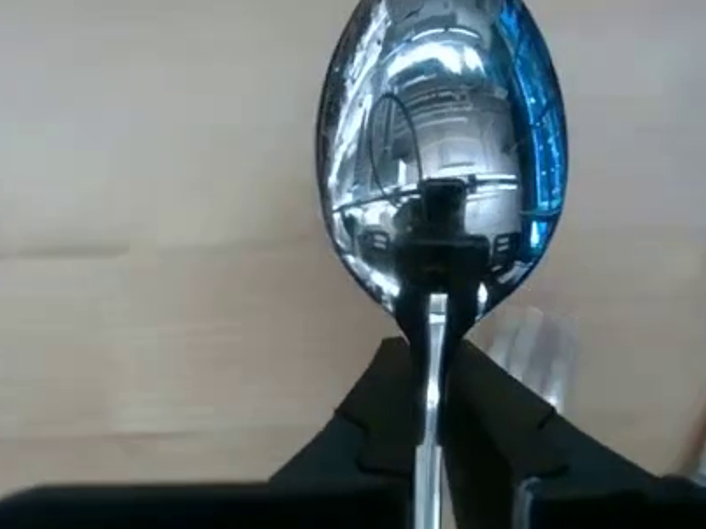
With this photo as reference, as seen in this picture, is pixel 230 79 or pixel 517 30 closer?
pixel 517 30

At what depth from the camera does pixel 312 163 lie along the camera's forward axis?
0.472ft

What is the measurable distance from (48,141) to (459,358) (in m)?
0.12

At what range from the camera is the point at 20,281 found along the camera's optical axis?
0.503 feet

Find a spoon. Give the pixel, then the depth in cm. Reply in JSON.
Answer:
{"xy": [433, 148], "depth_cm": 9.4}

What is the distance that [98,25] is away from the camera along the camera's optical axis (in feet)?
0.47

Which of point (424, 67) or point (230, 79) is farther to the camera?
point (230, 79)

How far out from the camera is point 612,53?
0.14m

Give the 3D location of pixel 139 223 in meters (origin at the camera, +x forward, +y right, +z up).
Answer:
(0.149, -0.055, 0.011)

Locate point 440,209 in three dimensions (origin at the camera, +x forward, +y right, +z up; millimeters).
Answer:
(94, 15, 9)

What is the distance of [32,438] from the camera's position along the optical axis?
0.518 feet

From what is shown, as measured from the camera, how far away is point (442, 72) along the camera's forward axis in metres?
0.10

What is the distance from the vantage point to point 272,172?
0.475 feet

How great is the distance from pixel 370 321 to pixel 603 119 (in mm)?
77

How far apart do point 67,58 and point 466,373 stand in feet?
0.42

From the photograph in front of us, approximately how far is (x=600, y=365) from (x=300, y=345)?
78 millimetres

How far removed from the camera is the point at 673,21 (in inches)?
5.24

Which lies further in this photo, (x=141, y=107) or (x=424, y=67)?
(x=141, y=107)
